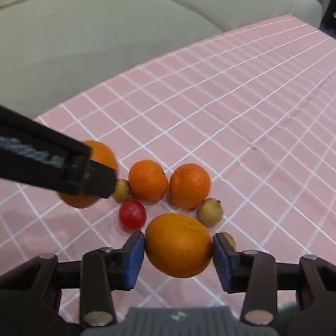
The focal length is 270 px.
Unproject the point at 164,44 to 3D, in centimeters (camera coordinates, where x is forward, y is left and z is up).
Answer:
(54.6, 0.9, 26.4)

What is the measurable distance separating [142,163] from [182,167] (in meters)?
0.04

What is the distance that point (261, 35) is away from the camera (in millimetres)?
615

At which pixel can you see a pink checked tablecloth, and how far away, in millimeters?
[293, 132], 398 millimeters

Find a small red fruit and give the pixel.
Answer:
[132,215]

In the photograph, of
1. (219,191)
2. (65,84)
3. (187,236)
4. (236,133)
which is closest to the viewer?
(187,236)

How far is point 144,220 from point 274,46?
54.8 cm

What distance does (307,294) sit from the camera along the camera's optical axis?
6.5 cm

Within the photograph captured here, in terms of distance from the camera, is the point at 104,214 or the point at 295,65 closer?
the point at 104,214

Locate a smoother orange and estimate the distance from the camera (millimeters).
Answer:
(178,245), 129 millimeters

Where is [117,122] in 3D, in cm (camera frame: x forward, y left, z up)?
(36.9, 7.0, 6.2)

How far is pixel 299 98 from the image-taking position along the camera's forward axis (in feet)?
1.51

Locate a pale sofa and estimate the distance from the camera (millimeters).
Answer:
[66,12], 568 millimeters

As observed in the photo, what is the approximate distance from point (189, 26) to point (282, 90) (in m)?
0.30

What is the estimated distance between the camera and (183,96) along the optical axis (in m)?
0.42

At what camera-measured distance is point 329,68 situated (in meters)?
0.57

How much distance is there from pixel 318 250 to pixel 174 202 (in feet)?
0.60

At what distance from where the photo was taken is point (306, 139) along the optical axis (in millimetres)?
392

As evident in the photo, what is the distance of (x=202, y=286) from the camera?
249mm

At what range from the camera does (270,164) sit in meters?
0.35

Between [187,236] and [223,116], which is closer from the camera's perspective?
[187,236]
